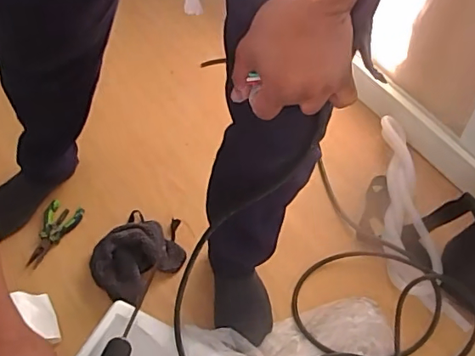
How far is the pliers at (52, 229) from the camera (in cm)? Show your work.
Opposite edges: (56, 199), (33, 267)
Actual size parallel to the image plane ≈ 14.7 cm
Size in the image = √((56 - 33)² + (267 - 199)²) = 72 px
Focal length ≈ 510 px
Distance from the camera = focal length × actual size / size in the image = 510 × 14.7 / 72 = 104.1 cm
